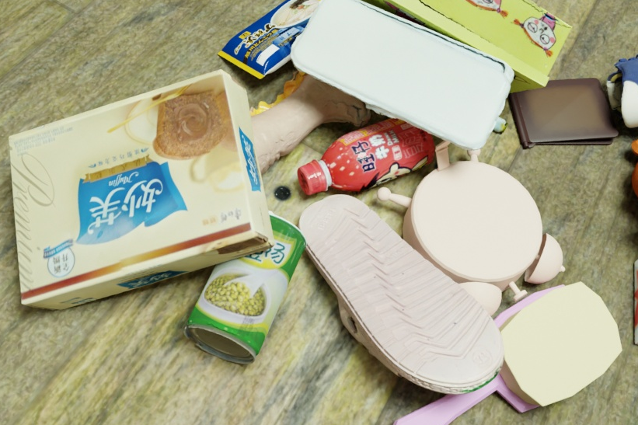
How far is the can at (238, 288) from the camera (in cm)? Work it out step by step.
Opposite edges: (282, 218), (213, 354)
Actual size parallel to the image plane ≈ 13.5 cm
Size in pixels = √((282 − 213)² + (354 − 218)²) = 153 px
Focal length ≈ 710 px
Distance from the camera = focal length × actual size / size in pixels = 710 × 13.5 / 153 = 62.6 cm
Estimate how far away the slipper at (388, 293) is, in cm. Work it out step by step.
Opposite edges: (300, 216), (491, 380)
Actual size parallel to the image plane ≈ 22.9 cm
Size in pixels = √((491 − 300)² + (380 − 216)²) = 252 px
Distance from the camera = focal length × actual size / size in pixels = 710 × 22.9 / 252 = 64.5 cm
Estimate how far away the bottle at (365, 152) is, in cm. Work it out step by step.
Opposite edges: (299, 183), (432, 136)
Actual size parallel to the image plane ≈ 14.3 cm
Size in pixels = √((432 − 299)² + (183 − 136)²) = 141 px
Distance from the camera = focal length × actual size / size in pixels = 710 × 14.3 / 141 = 72.0 cm
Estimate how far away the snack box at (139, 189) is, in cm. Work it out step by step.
Opposite edges: (14, 224), (255, 152)
Actual size parallel to the image plane ≈ 21.6 cm
Size in pixels = √((255 − 14)² + (224 − 152)²) = 252 px
Distance from the camera = focal length × actual size / size in pixels = 710 × 21.6 / 252 = 60.9 cm
